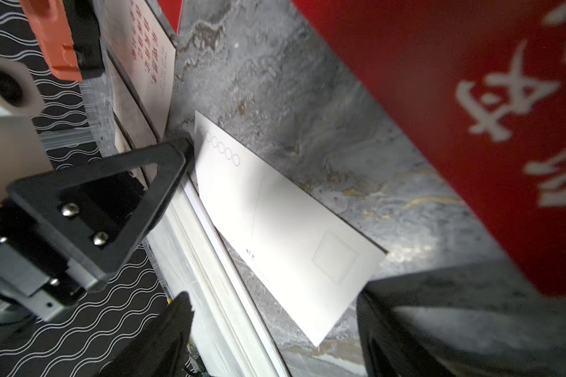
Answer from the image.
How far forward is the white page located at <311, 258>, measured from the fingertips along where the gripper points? 2.3 cm along the approach axis.
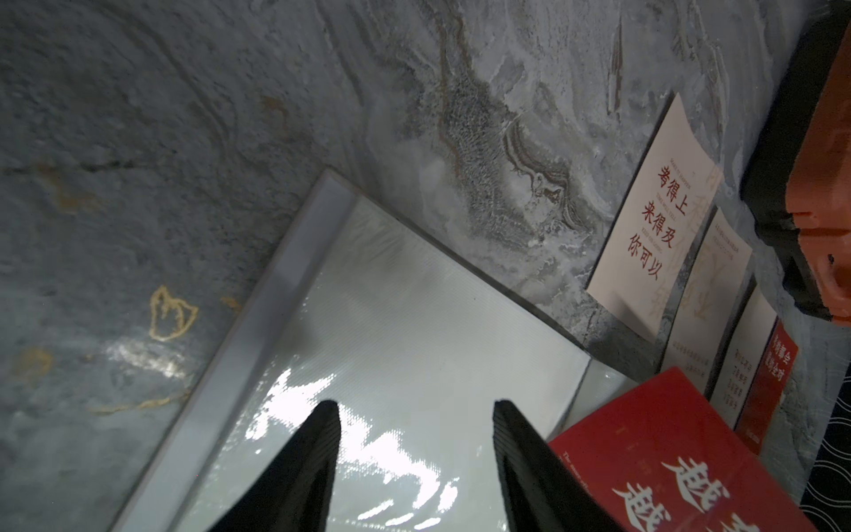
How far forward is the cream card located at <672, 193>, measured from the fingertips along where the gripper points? 15.4 cm along the approach axis.
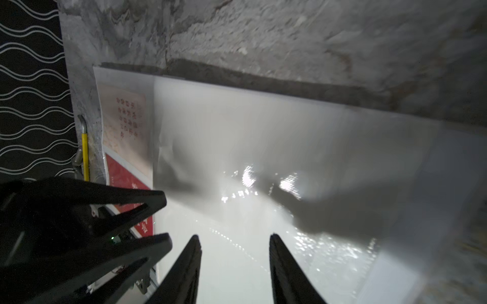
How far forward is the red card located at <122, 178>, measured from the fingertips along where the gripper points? 15.6 cm along the approach axis.
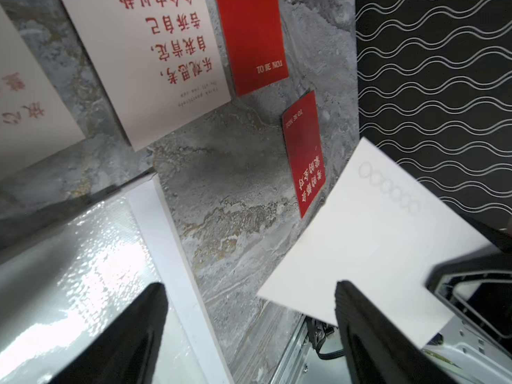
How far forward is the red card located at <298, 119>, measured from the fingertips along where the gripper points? 23.0 cm along the approach axis.
